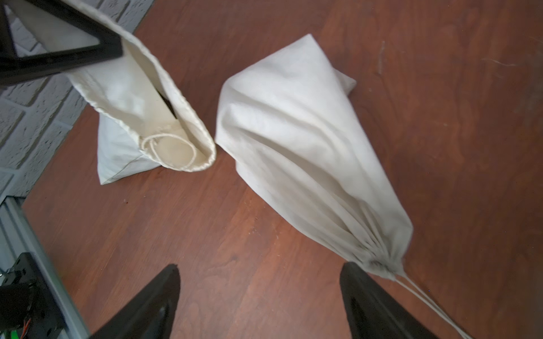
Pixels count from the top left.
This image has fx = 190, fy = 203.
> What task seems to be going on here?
Handling cloth drawstring bags
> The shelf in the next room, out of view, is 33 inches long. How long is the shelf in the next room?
The shelf in the next room is 33 inches long.
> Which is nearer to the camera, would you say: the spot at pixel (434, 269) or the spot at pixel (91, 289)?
spot at pixel (434, 269)
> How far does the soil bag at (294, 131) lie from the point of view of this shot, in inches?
7
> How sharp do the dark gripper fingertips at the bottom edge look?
Blurry and out of focus
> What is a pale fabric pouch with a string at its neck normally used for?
It is normally used for storing or carrying small items.
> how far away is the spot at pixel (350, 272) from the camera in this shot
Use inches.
3
